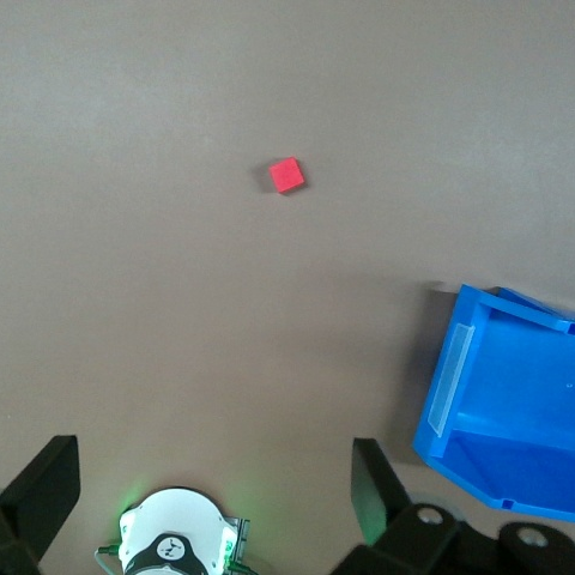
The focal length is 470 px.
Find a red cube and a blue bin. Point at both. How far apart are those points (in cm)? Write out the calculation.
Red cube: pixel (285, 173), depth ≈ 57.6 cm
Blue bin: pixel (522, 424), depth ≈ 65.9 cm
Difference across the image ≈ 48.4 cm
Depth difference = 65.9 − 57.6 = 8.3 cm
Total distance = √(difference across the image² + depth difference²) = √(48.4² + 8.3²) = 49.1 cm
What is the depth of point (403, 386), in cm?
65.2
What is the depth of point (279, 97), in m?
0.573
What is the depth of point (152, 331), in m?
0.652
